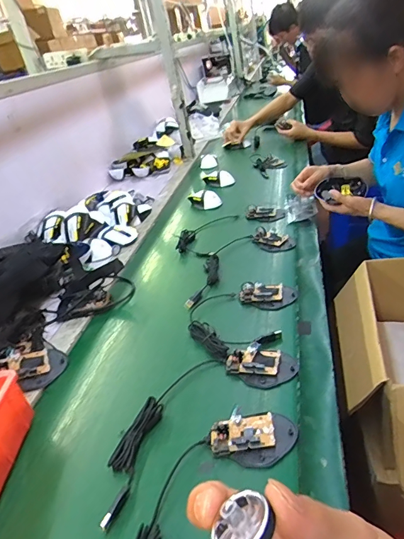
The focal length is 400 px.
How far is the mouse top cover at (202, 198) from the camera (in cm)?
118.2
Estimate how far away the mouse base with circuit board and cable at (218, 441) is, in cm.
55.4
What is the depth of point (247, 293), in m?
0.865
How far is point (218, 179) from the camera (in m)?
1.319
